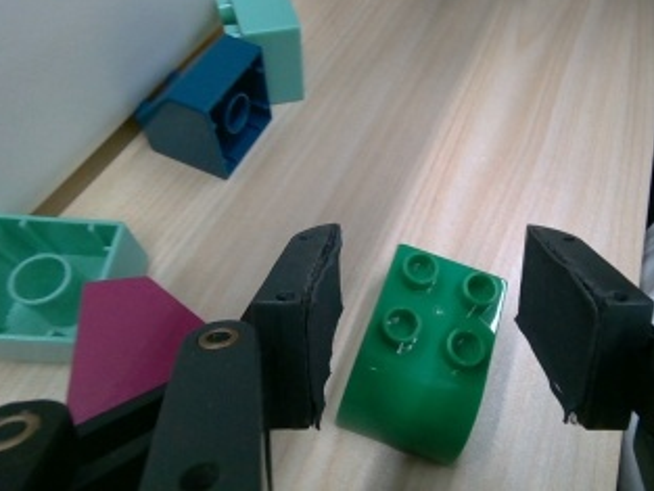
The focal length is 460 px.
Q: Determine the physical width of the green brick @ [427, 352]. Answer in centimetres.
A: 3.1 centimetres
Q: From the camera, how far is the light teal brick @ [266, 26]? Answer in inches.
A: 5.7 inches
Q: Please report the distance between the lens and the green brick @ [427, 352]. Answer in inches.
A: 4.4 inches
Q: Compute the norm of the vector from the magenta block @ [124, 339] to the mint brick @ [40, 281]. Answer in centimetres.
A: 3.6 centimetres
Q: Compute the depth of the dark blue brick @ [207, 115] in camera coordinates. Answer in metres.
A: 0.126 metres
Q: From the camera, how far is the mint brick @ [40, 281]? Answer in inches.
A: 4.3 inches
